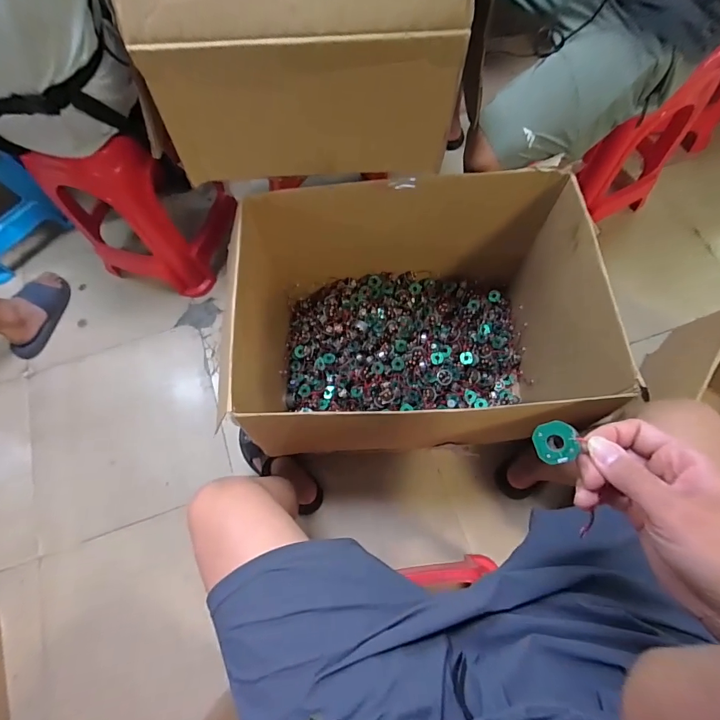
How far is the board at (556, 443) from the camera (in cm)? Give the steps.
Endpoints: (532, 443), (580, 443)
True size: about 3.7 cm
Apparent size = 580 - 532 = 48 px
Focal length: about 400 px
Depth = focal length * true size / apparent size = 400 * 3.7 / 48 = 30.8 cm
